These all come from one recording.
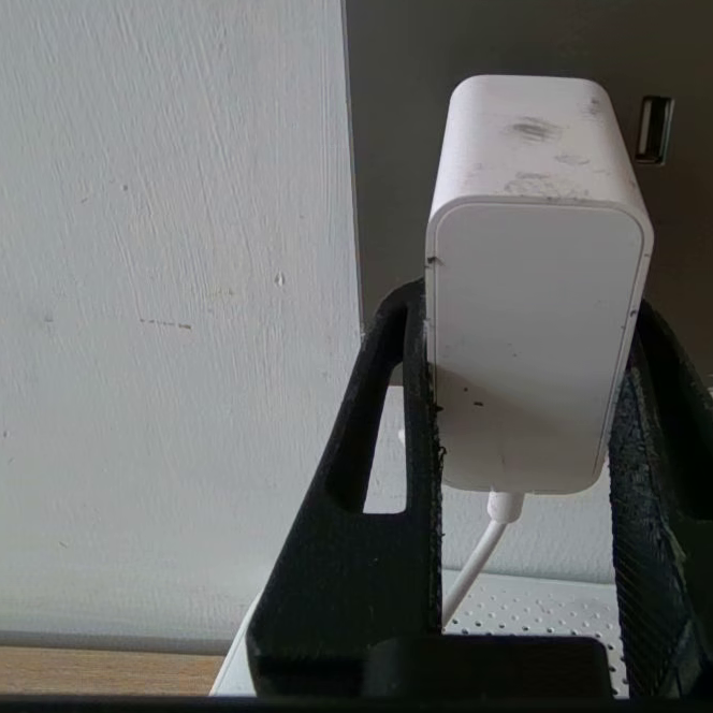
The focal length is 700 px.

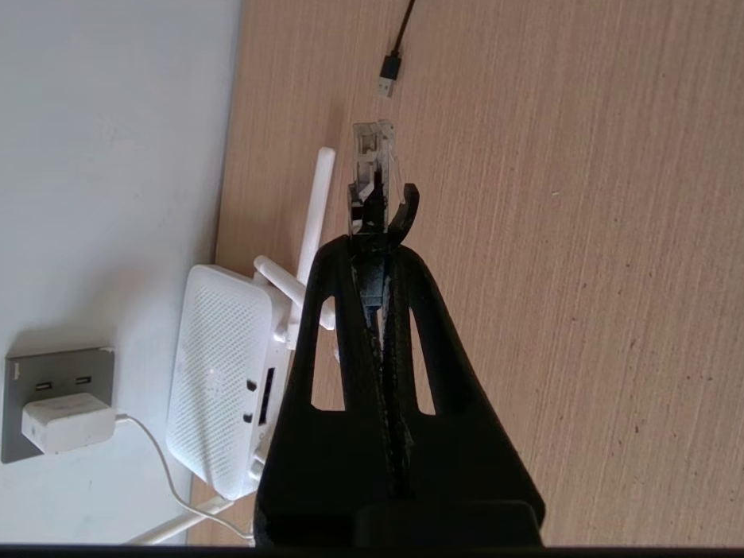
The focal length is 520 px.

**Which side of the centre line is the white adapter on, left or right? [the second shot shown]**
left

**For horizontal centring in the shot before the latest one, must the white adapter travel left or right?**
left

